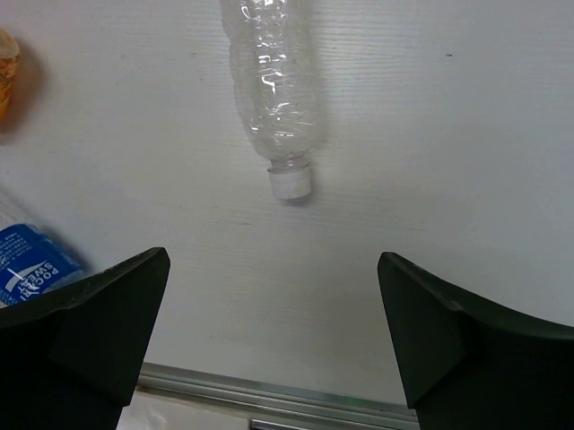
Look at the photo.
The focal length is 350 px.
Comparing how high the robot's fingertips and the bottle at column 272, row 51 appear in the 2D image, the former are lower.
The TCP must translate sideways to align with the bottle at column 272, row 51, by 0.7cm to the left.
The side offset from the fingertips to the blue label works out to 21.4cm to the left.
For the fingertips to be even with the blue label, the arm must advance 7.9cm.
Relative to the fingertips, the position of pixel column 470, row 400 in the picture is lower.
